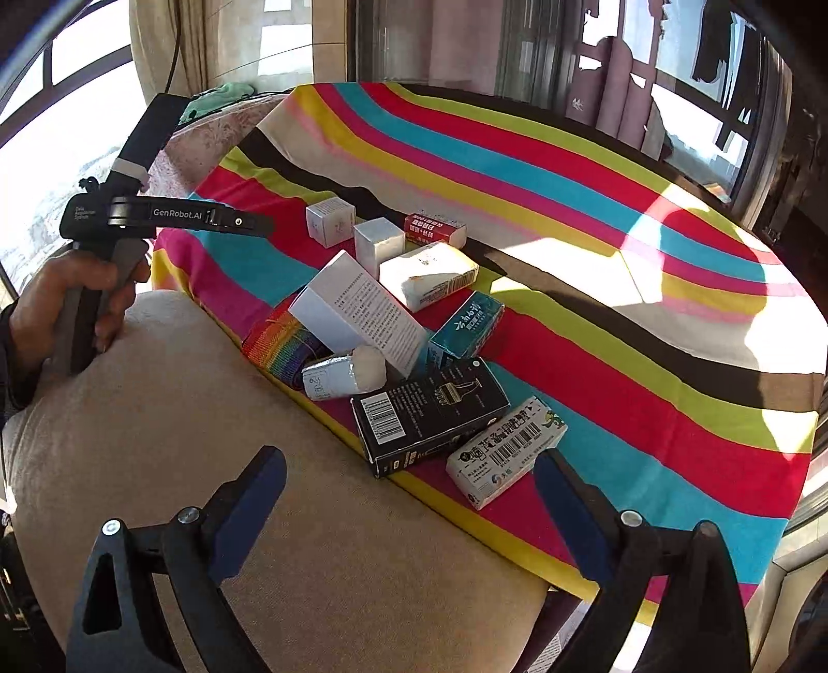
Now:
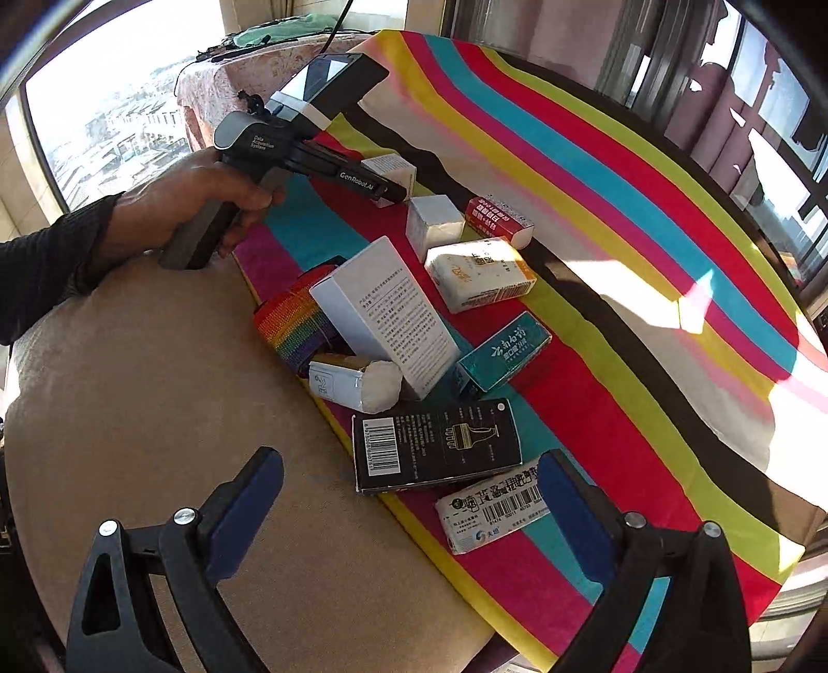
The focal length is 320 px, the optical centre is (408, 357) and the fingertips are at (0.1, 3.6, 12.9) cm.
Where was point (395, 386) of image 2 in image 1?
[381, 367]
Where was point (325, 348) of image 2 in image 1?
[312, 357]
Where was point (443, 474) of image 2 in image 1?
[444, 428]
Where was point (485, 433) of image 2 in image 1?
[469, 386]
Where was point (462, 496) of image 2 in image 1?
[467, 449]
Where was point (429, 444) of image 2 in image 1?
[424, 406]
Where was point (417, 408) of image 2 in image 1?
[405, 382]
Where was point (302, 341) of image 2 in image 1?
[291, 356]
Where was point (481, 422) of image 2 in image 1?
[463, 378]
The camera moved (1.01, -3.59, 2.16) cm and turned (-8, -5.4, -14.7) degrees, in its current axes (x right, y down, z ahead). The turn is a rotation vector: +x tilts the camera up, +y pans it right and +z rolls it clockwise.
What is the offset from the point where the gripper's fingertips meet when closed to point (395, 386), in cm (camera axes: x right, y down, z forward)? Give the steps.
Same point in image 1: (381, 367)
Lens distortion: small
Without the rotation = (381, 367) rotated by (8, 5.4, 14.7) degrees = (415, 319)
Parallax in y = 319 - 386 = -67 px
Pixels from centre = 319 - 357 = -38 px
Depth = (focal length * move down - pixels from centre * move ahead) / parallax = (320 * (-3.59) - (-38) * 2.16) / (-67) = (-1148.8 - (-82.08)) / (-67) = -1066.72 / (-67) = 15.9 cm
Right of the camera = (x - centre x) * depth / focal length = (395 - 408) * 15.9 / 320 = -0.6 cm
Down from the camera = (y - centre y) * depth / focal length = (386 - 357) * 15.9 / 320 = 1.4 cm
Offset = (right, down, depth) - fingertips = (-0.6, 1.4, 15.9) - (0.1, 3.6, 12.9) = (-0.7, -2.2, 3.0) cm
Would the fingertips close on that exact spot? no
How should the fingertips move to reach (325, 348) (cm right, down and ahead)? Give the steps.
Same point in image 1: (312, 357)
Lens distortion: small
Without the rotation = (312, 357) rotated by (8, 5.4, 14.7) degrees = (351, 293)
Parallax in y = 293 - 348 = -55 px
Pixels from centre = 293 - 357 = -64 px
Depth = (focal length * move down - pixels from centre * move ahead) / parallax = (320 * (-3.59) - (-64) * 2.16) / (-55) = (-1148.8 - (-138.24)) / (-55) = -1010.56 / (-55) = 18.4 cm
Right of the camera = (x - centre x) * depth / focal length = (325 - 408) * 18.4 / 320 = -4.8 cm
Down from the camera = (y - centre y) * depth / focal length = (348 - 357) * 18.4 / 320 = -0.5 cm
Offset = (right, down, depth) - fingertips = (-4.8, -0.5, 18.4) - (0.1, 3.6, 12.9) = (-4.9, -4.1, 5.5) cm
Would the fingertips close on that exact spot? no
